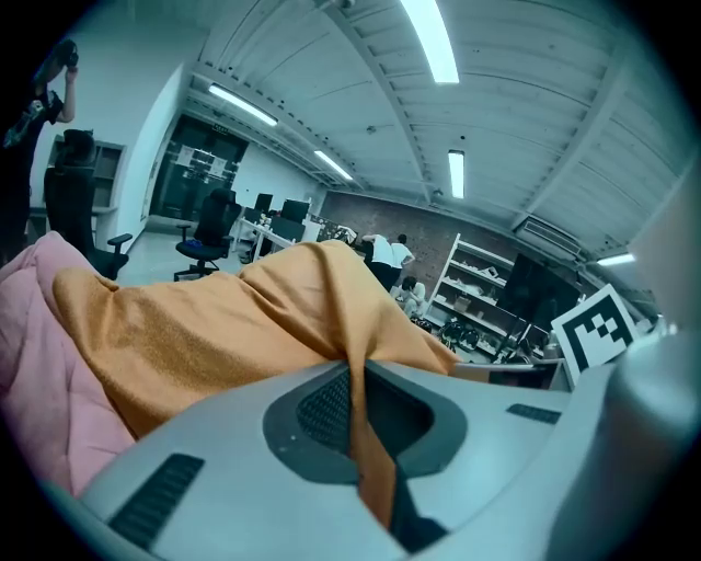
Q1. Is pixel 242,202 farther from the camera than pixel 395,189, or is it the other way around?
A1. Pixel 395,189

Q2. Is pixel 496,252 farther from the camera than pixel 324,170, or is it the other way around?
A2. Pixel 324,170

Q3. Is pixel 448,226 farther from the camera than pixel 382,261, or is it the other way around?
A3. Pixel 448,226

